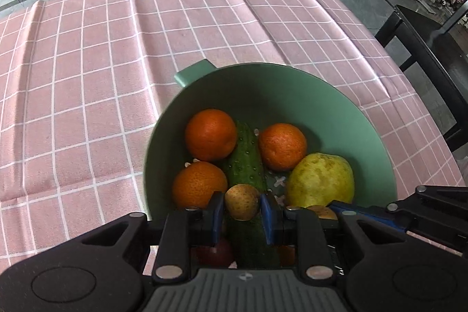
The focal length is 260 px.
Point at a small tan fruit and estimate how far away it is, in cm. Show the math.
Position in the image: (242, 202)
Endpoints: (239, 221), (243, 184)
Size in the image = sqrt((243 - 239)^2 + (221 - 184)^2) = 37 px
Actual size ≈ 2.1 cm
Depth = focal length * actual size / size in the image = 260 * 2.1 / 37 = 14.8 cm
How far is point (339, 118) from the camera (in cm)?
23.1
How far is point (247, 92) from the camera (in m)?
0.23
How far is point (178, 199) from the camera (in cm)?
18.0
